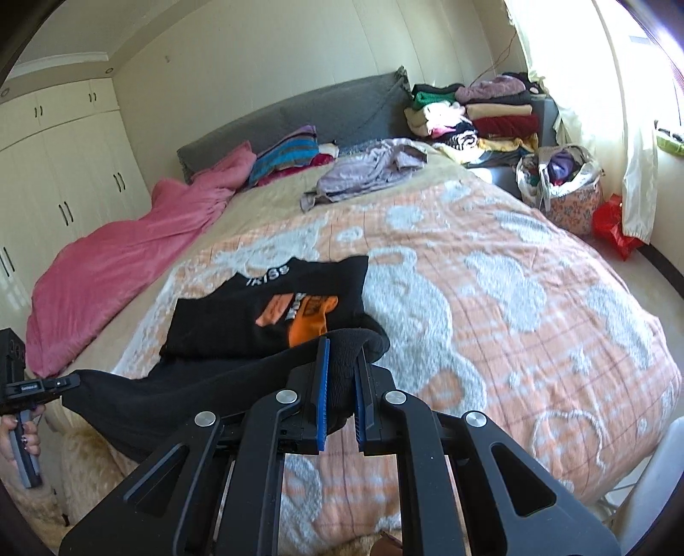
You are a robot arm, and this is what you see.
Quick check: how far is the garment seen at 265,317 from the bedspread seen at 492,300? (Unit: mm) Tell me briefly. Somewhere around 326 millimetres.
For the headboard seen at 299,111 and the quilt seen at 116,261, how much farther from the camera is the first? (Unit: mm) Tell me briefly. Roughly 1124 millimetres farther from the camera.
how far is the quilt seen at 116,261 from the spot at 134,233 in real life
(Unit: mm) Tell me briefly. My estimate is 175 millimetres.
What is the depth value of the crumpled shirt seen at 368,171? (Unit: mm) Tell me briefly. Close to 890 millimetres.
